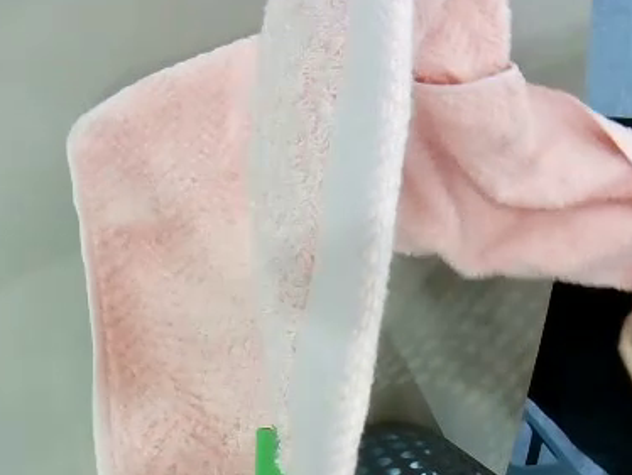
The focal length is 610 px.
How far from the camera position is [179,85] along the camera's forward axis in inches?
15.62

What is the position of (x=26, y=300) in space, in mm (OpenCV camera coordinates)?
(-229, 45, 445)

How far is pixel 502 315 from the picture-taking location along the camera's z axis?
1.827 feet

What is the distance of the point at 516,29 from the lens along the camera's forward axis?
1.682 ft

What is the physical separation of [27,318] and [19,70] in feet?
0.645

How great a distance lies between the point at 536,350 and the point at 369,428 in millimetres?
188

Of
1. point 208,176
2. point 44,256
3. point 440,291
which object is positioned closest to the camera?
point 208,176

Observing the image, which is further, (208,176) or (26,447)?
(26,447)

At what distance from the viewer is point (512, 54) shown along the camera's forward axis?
0.520 m

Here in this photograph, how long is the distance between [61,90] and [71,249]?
12.4 centimetres

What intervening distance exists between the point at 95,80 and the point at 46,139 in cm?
5.8

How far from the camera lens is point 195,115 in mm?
399

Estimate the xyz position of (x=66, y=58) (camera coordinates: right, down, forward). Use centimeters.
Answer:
(-18.5, -14.0, 42.6)

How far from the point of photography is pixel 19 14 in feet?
1.348

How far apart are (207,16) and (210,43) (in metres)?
0.022

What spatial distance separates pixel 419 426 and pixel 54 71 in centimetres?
43.7

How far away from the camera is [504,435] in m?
0.584

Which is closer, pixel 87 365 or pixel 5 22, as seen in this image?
pixel 5 22

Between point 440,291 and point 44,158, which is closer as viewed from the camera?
point 44,158

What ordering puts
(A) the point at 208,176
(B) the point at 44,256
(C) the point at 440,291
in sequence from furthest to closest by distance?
(C) the point at 440,291 > (B) the point at 44,256 > (A) the point at 208,176

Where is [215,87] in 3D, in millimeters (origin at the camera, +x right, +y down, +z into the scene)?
(-66, -102, 401)

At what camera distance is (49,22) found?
41.8cm

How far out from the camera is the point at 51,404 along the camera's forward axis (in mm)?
463
